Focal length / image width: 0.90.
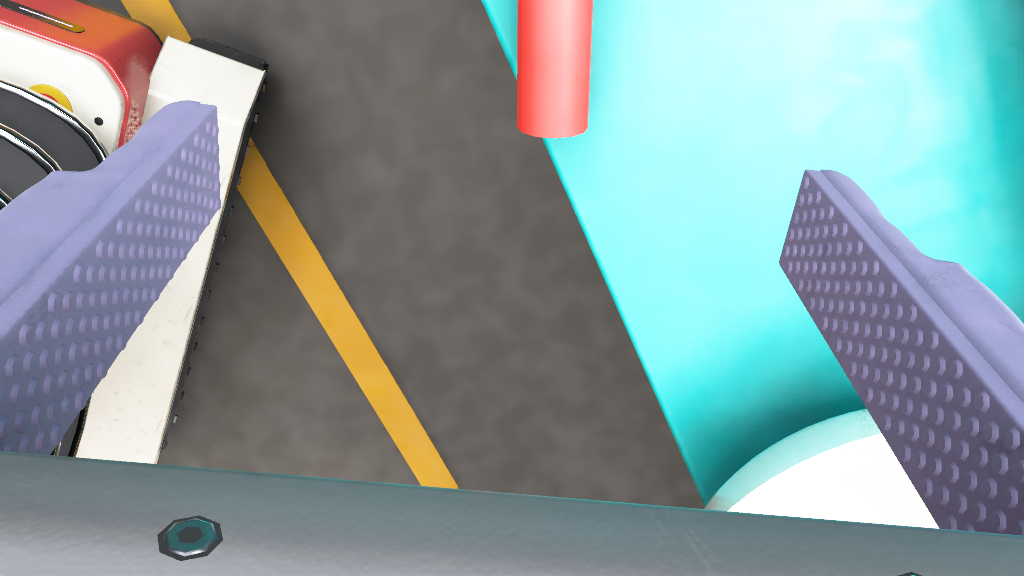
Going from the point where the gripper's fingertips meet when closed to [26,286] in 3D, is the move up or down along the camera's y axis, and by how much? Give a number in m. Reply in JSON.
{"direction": "down", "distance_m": 0.022}

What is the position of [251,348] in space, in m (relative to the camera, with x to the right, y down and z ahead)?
(-0.358, 0.083, 1.270)

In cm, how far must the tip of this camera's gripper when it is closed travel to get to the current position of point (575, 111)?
7.7

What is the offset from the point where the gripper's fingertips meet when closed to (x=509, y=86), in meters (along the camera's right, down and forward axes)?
(-0.003, -0.218, 0.896)

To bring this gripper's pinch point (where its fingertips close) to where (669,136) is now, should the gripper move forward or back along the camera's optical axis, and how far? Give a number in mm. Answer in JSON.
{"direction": "forward", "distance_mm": 93}

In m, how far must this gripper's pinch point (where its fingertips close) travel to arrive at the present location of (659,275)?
0.129

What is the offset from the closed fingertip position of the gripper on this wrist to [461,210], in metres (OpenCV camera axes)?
(-0.064, -0.076, 0.970)

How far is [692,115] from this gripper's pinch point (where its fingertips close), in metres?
0.112

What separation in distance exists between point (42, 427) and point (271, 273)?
1.120 m

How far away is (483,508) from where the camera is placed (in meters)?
0.078

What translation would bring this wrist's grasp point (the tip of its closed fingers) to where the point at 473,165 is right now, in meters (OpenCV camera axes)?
(-0.048, -0.130, 0.942)

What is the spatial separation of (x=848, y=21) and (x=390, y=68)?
86.3 centimetres

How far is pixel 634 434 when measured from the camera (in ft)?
4.411

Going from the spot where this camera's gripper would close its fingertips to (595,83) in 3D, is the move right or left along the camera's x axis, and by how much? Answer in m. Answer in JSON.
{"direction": "right", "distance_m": 0.027}

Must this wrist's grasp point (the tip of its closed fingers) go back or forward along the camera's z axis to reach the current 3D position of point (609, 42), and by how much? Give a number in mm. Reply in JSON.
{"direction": "forward", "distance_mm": 78}

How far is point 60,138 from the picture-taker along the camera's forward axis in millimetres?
842

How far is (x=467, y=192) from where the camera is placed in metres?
1.166

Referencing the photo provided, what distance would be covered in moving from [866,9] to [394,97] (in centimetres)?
87.5

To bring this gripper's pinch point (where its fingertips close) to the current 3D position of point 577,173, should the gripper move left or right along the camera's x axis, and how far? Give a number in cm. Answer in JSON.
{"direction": "right", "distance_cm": 2.2}

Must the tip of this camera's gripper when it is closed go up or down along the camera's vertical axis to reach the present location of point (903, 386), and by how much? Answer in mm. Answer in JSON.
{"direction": "down", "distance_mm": 39}
